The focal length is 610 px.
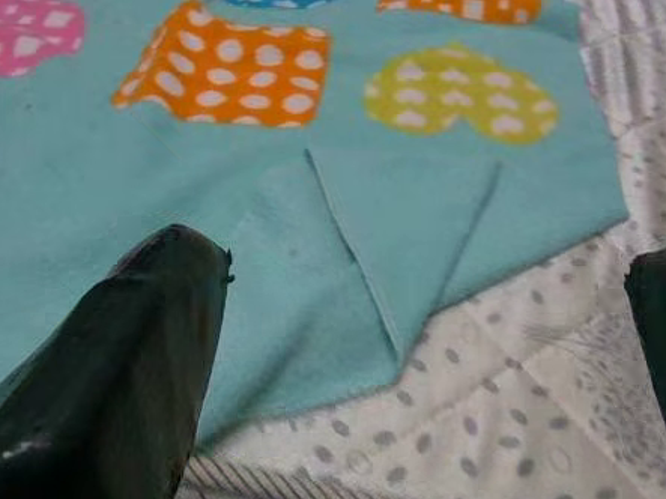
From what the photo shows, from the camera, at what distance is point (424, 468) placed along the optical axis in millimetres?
229

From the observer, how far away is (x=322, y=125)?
0.37 m

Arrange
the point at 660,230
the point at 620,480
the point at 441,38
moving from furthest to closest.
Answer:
the point at 441,38, the point at 660,230, the point at 620,480

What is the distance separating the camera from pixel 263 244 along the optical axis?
294mm

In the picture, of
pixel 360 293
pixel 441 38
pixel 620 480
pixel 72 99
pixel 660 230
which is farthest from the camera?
pixel 441 38

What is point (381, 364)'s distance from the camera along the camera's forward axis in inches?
9.93

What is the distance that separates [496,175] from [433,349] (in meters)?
0.12

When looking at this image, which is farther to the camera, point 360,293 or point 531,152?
point 531,152

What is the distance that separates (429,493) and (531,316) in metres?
0.10

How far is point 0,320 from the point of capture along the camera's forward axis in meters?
0.26

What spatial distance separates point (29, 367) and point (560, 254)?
28.3 centimetres

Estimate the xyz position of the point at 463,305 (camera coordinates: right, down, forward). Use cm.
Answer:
(6.1, 2.6, 28.0)

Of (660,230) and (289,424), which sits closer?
(289,424)

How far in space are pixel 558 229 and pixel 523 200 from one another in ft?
0.08

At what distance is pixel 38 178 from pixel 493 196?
23.9cm

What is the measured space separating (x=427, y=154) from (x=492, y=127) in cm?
5.4

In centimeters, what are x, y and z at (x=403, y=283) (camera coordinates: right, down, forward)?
(3.2, 1.5, 27.7)

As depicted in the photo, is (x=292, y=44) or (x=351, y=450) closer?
(x=351, y=450)

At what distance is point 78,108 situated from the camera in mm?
372

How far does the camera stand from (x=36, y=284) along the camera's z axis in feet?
0.91

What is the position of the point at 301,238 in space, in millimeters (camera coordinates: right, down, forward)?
(-15, -5, 297)

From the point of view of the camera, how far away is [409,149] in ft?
1.16

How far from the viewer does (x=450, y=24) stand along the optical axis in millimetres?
462
